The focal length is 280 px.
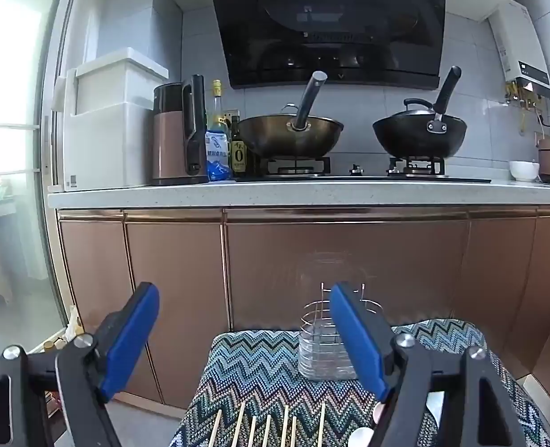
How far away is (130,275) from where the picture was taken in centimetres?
62.9

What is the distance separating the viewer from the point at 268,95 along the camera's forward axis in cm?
104.9

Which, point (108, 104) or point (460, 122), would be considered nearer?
point (108, 104)

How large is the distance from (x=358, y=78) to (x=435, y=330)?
0.93m

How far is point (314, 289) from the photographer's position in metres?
0.59

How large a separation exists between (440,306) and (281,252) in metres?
0.43

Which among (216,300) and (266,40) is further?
(266,40)

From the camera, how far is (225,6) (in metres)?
0.73

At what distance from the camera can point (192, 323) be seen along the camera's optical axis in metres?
0.64

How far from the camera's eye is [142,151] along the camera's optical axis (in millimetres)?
622

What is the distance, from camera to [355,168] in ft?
2.22

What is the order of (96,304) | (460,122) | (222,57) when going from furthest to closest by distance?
(222,57) > (96,304) > (460,122)

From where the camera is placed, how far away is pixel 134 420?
698 millimetres

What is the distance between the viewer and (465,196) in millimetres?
508

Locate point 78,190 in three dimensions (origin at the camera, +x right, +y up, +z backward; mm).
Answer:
(-525, 86, -596)

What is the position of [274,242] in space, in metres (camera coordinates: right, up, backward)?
(-0.002, -0.039, -0.574)

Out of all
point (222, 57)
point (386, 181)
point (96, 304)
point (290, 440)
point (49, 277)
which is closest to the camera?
point (290, 440)

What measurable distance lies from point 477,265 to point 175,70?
1284 millimetres

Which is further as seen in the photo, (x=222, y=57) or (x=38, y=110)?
(x=222, y=57)

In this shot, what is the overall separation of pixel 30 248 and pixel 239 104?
3.351ft

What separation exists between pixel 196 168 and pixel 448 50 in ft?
4.16

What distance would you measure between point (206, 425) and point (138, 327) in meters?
0.37

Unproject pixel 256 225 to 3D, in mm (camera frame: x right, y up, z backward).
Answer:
(-39, -3, -570)
